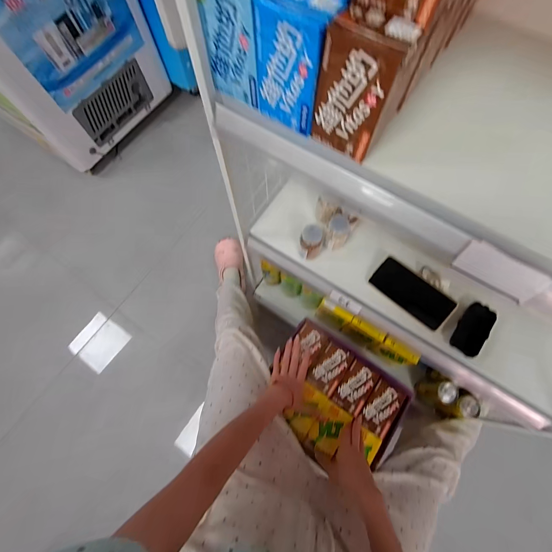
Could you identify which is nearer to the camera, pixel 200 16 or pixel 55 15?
pixel 200 16

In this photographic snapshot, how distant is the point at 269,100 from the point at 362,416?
631mm

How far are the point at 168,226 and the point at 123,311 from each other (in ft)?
2.09

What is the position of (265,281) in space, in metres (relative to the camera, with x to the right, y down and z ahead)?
(-0.036, 0.020, 1.035)

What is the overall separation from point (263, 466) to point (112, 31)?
4.716 feet

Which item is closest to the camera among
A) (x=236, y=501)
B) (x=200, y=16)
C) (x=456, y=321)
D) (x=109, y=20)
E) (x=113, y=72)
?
(x=200, y=16)

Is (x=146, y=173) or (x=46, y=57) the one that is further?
(x=146, y=173)

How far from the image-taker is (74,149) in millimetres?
1199

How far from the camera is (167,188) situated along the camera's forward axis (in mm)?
1614

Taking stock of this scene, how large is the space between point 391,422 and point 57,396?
1.20 metres

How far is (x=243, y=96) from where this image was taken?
1.088ft

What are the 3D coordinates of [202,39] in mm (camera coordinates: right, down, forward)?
(-73, -235, 295)

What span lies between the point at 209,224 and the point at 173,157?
404 mm

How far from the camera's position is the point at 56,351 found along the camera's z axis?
170.0 centimetres

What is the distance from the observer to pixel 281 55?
26.4cm

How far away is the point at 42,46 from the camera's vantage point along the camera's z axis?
0.93 m

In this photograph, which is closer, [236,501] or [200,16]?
[200,16]

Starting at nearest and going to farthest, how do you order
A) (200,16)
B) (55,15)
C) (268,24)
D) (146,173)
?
(268,24) → (200,16) → (55,15) → (146,173)

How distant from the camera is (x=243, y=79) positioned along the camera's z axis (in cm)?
31.2

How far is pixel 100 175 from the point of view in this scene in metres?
1.36

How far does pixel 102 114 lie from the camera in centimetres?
120.3

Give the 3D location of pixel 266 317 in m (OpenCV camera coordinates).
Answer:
(-0.038, 0.164, 1.166)

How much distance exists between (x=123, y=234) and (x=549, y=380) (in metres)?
1.73
